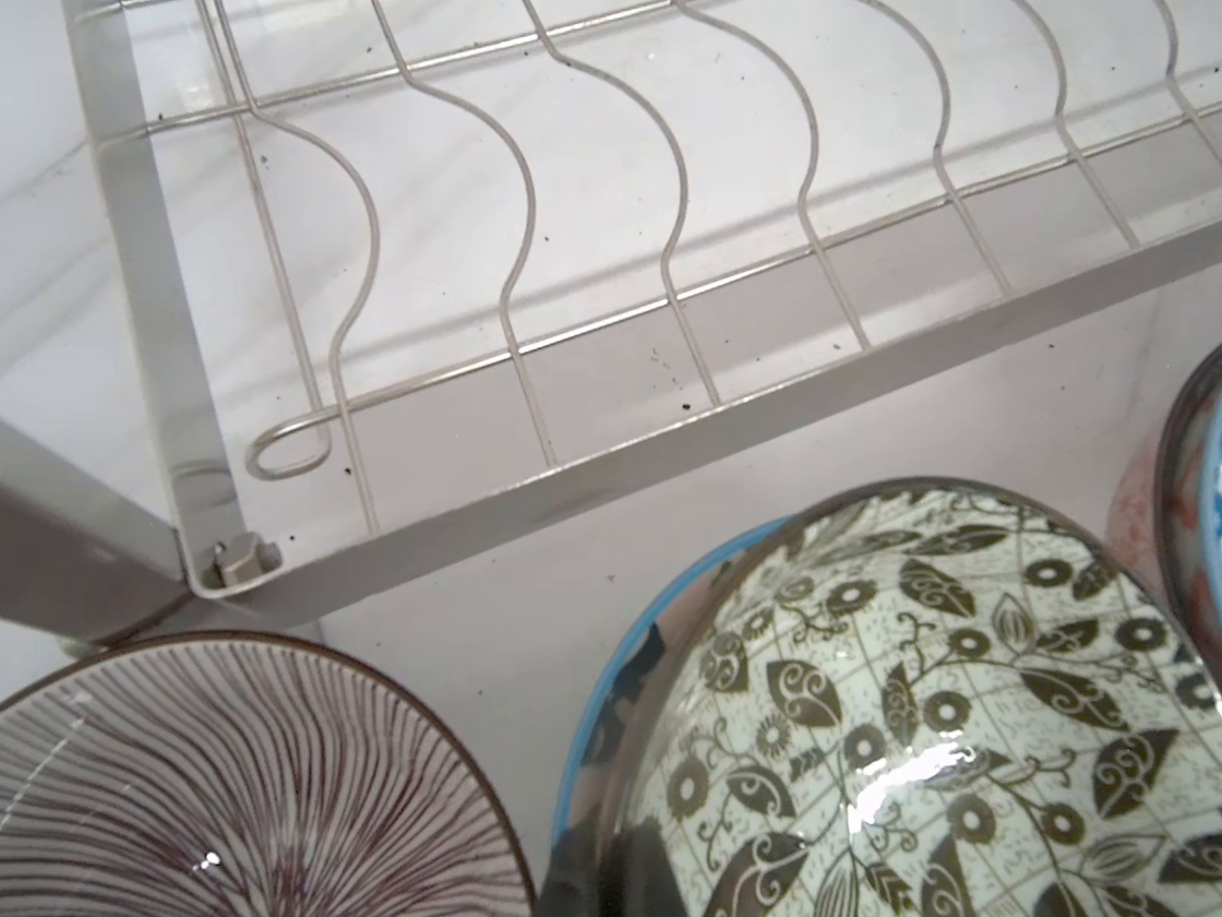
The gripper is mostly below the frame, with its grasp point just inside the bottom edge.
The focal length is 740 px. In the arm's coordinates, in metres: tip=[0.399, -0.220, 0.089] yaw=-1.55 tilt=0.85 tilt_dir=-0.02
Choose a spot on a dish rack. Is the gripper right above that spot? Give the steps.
Dish rack: at (603, 139)
Where the gripper would land: (587, 838)
Gap right in the picture ≈ 0.004 m
Gap up in the picture ≈ 0.177 m
Picture right, in the arm's axes = (cos(yaw), sin(yaw)) = (cos(-1.55), sin(-1.55)) = (0.021, -1.000)
Picture up, in the arm's axes = (-sin(yaw), cos(yaw)) = (1.000, 0.021)
Move = gap right × picture right + gap up × picture up = 0.004 × (0.021, -1.000) + 0.177 × (1.000, 0.021) = (0.177, 0.000) m
Target = tip + move = (0.399, -0.220) + (0.177, 0.000) = (0.576, -0.220) m
Length of the move = √(0.177² + 0.000²) = 0.177 m
Lined up (within 0.02 m)? 0.177 ≥ 0.02, so no
